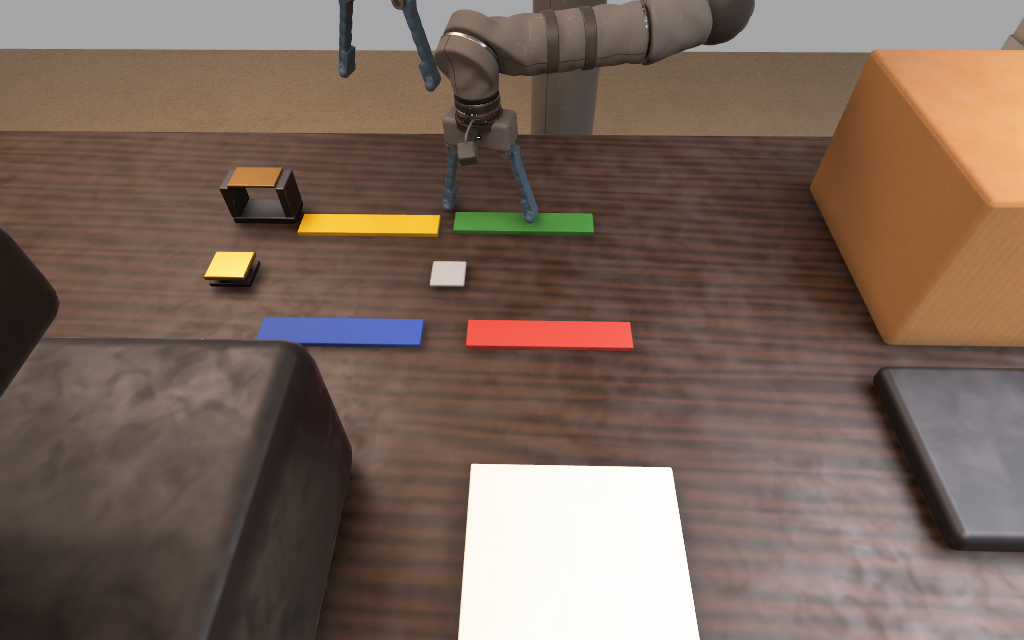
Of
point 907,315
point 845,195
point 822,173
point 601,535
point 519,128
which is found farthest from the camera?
point 519,128

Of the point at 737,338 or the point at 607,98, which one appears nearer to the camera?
the point at 737,338

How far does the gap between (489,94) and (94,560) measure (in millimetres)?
656

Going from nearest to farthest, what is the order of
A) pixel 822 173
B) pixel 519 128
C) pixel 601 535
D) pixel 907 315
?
pixel 601 535
pixel 907 315
pixel 822 173
pixel 519 128

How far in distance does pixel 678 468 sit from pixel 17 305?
606 millimetres

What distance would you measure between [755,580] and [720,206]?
0.597 metres

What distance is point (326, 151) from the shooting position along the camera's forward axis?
3.603 ft

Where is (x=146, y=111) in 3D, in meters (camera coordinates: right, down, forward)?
(-1.619, -0.923, 2.670)

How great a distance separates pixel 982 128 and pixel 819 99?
2293mm

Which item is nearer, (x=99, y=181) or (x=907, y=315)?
(x=907, y=315)

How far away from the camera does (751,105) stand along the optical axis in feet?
8.754

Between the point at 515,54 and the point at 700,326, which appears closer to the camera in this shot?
the point at 515,54

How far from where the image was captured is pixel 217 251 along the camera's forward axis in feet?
2.912

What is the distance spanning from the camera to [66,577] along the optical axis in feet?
1.303

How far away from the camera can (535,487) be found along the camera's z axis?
2.111 feet

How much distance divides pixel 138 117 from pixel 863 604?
3076mm

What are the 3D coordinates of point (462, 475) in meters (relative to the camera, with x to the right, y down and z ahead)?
(-0.056, 0.175, 0.680)

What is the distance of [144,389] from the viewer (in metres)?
0.494

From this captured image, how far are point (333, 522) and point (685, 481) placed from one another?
1.244 feet

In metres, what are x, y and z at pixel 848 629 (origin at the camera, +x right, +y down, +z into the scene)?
(0.320, 0.295, 0.574)

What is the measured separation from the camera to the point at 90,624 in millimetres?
378

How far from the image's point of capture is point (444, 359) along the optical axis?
2.583ft

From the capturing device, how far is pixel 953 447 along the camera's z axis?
660 mm
